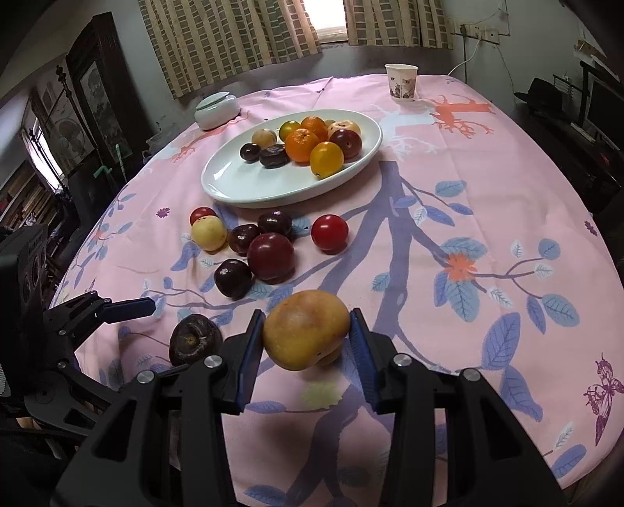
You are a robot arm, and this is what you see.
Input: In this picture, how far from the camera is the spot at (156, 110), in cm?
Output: 122.2 cm
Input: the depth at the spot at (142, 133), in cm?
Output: 127.8 cm
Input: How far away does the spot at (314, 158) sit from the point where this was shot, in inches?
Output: 10.0 in
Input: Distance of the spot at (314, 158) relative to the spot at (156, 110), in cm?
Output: 173.3 cm
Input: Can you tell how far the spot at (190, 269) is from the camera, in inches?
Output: 9.2 in
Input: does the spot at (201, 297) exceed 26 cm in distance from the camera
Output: No
